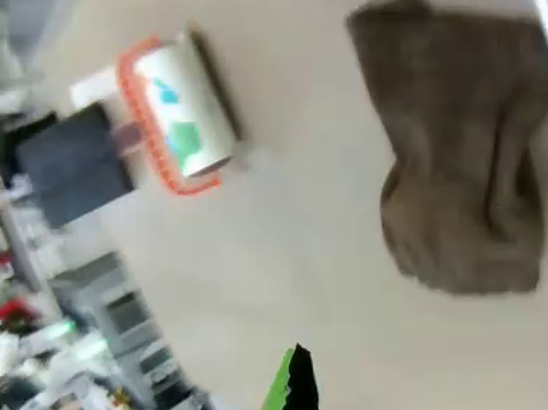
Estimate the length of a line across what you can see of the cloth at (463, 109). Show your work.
True size ≈ 15.8 cm
Edge pixels: (446, 8), (495, 293)
Apparent size = sqrt((495 - 446)^2 + (293 - 8)^2) = 289 px
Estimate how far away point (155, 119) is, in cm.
38.9
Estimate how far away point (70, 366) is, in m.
1.784
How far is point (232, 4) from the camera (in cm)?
36.1
